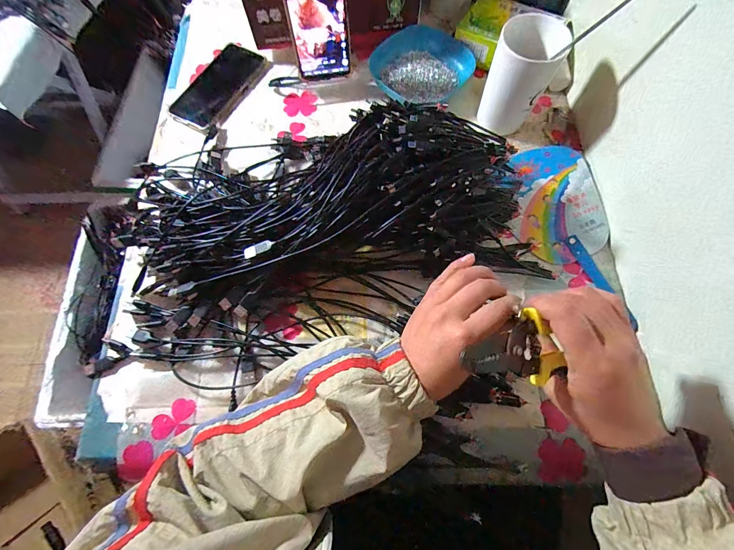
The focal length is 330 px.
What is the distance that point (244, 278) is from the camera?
1.227 ft

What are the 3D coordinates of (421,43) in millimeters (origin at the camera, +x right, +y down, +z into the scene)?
(84, -358, 510)

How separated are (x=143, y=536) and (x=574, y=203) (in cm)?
55.3

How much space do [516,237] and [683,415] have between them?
0.791ft

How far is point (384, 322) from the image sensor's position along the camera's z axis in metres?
0.39

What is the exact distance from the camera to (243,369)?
1.224 ft

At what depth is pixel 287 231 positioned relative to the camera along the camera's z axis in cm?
36.1

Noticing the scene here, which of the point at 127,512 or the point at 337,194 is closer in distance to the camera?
the point at 127,512

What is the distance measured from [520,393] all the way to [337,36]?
50.0 cm

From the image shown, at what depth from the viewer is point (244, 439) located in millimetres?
296

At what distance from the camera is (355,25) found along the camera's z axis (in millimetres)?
480

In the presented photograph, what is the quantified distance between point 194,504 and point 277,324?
0.18 meters

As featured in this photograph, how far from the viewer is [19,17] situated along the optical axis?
23.84 inches

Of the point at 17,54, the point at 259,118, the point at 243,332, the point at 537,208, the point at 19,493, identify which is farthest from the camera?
the point at 19,493

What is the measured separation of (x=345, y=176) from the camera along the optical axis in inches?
13.99

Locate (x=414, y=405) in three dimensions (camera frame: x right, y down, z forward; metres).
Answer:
(0.040, 0.111, 0.282)

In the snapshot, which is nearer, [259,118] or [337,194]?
[337,194]

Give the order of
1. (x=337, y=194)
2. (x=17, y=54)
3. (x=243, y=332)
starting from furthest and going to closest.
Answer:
(x=17, y=54) → (x=243, y=332) → (x=337, y=194)

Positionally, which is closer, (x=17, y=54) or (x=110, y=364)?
(x=110, y=364)

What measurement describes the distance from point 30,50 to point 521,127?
2.938 ft

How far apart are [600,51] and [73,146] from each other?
1091 mm

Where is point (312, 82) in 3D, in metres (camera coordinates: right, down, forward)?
(-0.081, -0.288, 0.493)

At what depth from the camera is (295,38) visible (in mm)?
440
